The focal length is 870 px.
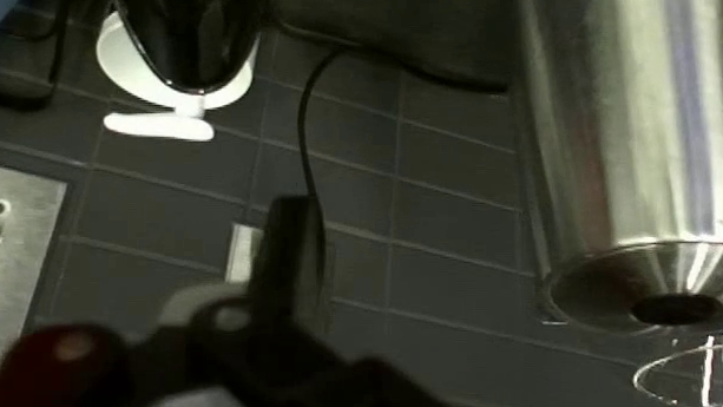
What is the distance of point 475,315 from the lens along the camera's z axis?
587 millimetres

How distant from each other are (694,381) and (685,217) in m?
0.34

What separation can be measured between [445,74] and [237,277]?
22.6 centimetres

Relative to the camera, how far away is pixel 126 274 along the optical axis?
1.635 ft

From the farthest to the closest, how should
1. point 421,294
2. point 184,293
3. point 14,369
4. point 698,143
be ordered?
point 421,294 → point 184,293 → point 698,143 → point 14,369

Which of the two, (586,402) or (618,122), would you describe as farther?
(586,402)

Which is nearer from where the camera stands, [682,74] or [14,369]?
[14,369]

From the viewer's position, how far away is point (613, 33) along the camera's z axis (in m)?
0.40

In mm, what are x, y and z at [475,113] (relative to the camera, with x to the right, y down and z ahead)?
(86, -68, 644)

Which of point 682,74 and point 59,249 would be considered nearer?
point 682,74

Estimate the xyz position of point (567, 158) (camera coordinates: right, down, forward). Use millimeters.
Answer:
(94, -21, 392)

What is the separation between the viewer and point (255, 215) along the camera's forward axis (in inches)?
21.47

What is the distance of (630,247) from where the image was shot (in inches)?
13.72

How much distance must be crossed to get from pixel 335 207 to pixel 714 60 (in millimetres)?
273

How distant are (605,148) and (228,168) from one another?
0.852ft

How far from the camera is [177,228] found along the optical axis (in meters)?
0.52

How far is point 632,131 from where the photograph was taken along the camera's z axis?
0.37 m

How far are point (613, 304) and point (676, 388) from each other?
0.28m

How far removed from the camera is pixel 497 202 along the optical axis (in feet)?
2.04

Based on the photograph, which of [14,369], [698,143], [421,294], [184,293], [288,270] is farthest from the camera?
[421,294]

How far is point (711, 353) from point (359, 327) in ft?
0.89

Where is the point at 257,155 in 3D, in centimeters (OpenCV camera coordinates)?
(-6.7, -3.2, 56.2)

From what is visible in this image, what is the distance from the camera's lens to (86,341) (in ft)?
0.35
